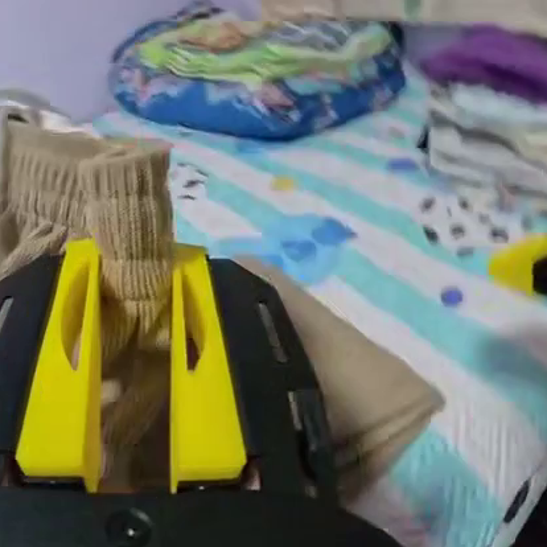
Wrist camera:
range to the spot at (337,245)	58.4 centimeters.
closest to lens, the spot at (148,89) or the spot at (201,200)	The spot at (201,200).
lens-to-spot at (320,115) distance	91.4 centimeters.
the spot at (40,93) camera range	121.1 centimeters.
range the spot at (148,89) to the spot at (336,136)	72.2 centimeters.
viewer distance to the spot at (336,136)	93.2 centimeters.
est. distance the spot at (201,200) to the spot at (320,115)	41.4 centimeters.
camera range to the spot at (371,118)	101.2 centimeters.
